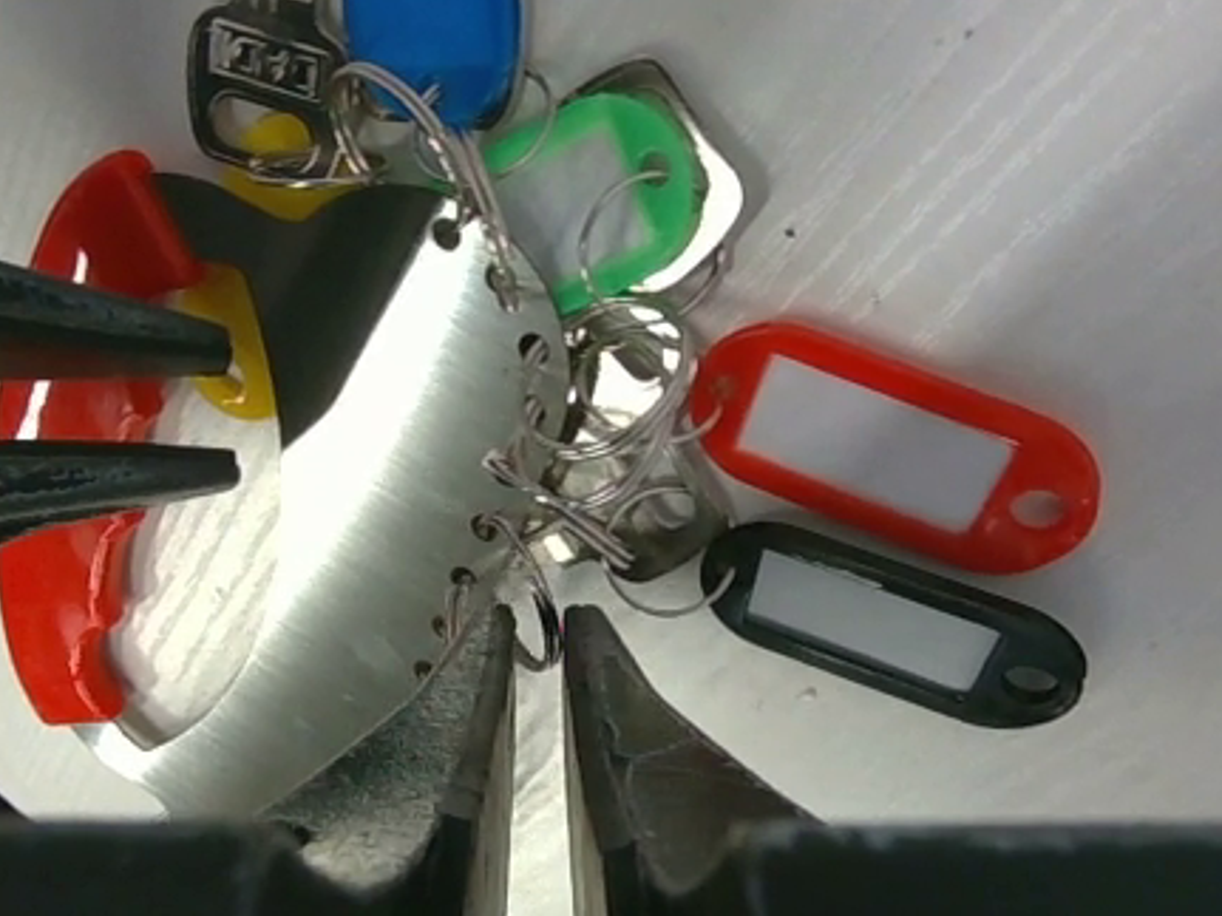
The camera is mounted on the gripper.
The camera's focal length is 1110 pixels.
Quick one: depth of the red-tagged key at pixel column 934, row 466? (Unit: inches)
Looks like 5.2 in.

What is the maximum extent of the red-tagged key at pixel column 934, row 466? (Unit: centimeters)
around 4.9 cm

